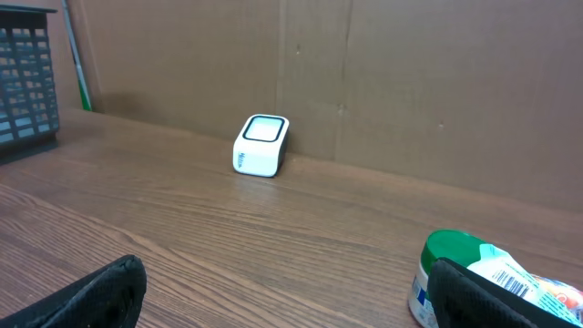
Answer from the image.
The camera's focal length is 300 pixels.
What's the sideways correction so the jaws line up with the barcode near (503, 276)? Roughly 158 mm to the right for the barcode near (503, 276).
In the left-right direction, how far is the green lid near (452, 244) from the fingers? 153 mm to the right, more or less.
